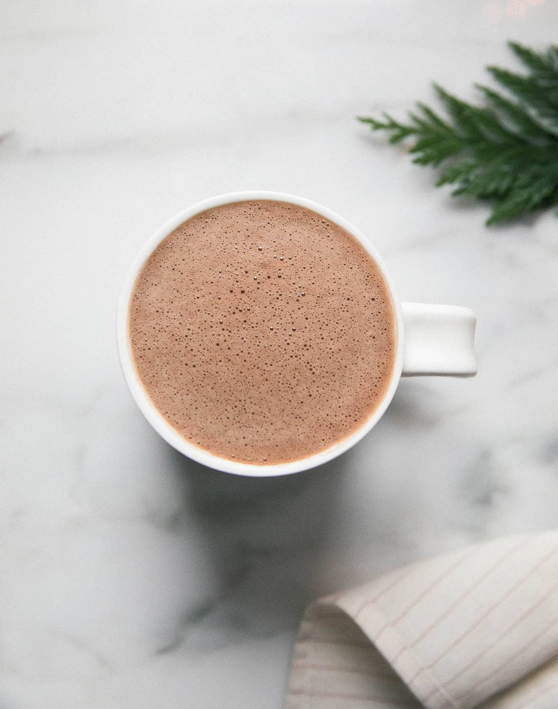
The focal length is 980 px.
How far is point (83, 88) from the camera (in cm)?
36.3
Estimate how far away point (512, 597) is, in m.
0.344
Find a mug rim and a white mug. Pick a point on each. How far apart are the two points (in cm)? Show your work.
Mug rim: pixel (142, 392), depth ≈ 30.2 cm
White mug: pixel (412, 358), depth ≈ 31.4 cm
Gap in the image plane ≈ 8.5 cm
Depth gap = 31.4 - 30.2 = 1.2 cm
Straight-line distance = √(gap in the image plane² + depth gap²) = √(8.5² + 1.2²) = 8.6 cm
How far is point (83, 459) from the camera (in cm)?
35.6
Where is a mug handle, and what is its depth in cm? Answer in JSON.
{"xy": [439, 340], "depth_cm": 31.8}
